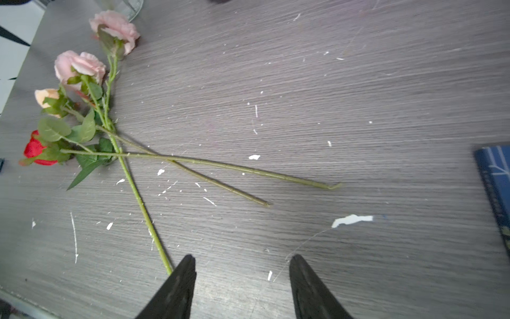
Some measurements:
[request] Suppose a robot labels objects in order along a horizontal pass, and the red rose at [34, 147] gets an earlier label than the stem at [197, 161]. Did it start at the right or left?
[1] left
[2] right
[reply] [1]
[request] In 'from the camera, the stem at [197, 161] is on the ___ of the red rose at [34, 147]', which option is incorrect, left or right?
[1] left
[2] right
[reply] [1]
